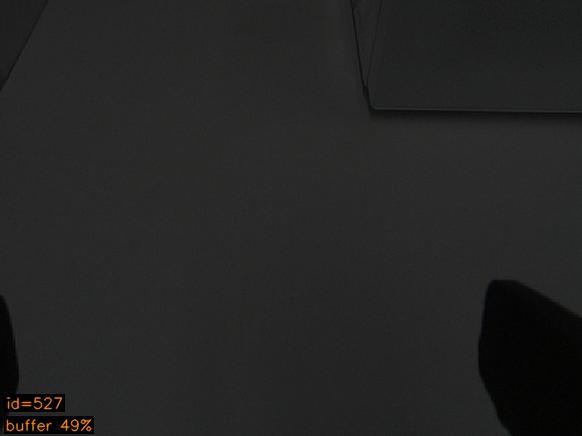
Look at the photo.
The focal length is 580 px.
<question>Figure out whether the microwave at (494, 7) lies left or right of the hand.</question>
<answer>Right for the microwave at (494, 7).</answer>
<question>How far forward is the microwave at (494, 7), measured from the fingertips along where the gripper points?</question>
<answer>Close to 0.356 m.</answer>
